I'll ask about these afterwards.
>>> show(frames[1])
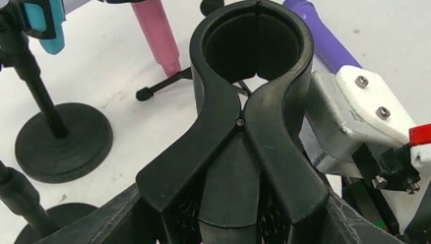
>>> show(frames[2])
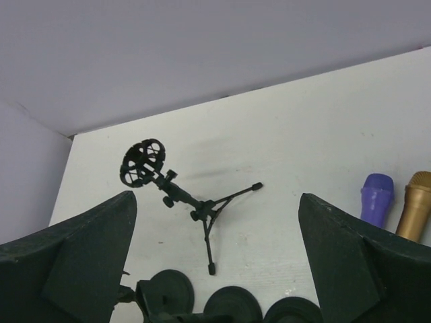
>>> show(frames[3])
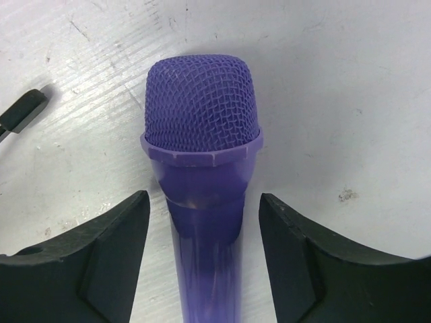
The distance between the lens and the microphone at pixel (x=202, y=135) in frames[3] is 11cm.
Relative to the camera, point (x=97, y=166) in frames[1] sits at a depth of 52cm.
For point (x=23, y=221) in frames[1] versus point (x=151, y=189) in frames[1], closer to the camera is point (x=151, y=189) in frames[1].
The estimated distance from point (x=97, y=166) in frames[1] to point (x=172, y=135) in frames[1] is 10cm.
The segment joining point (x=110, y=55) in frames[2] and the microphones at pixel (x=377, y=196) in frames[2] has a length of 60cm.
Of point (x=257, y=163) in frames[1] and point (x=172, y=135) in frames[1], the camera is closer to point (x=257, y=163) in frames[1].
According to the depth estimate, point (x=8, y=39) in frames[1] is 41cm from the camera.
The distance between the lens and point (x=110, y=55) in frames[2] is 65cm.
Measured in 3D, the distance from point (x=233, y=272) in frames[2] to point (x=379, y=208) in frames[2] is 28cm.
